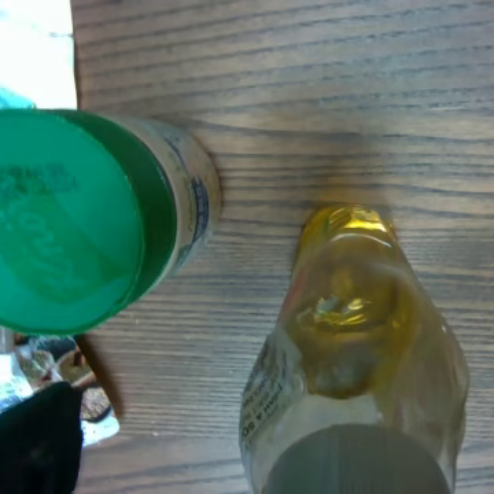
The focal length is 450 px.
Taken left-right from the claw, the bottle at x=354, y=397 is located 0.3 inches right.
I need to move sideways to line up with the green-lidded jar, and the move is 2.6 inches left.
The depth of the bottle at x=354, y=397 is 2.9 inches.
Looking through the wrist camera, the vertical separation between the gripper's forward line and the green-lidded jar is 1.3 inches up.
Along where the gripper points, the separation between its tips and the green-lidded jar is 1.7 inches.
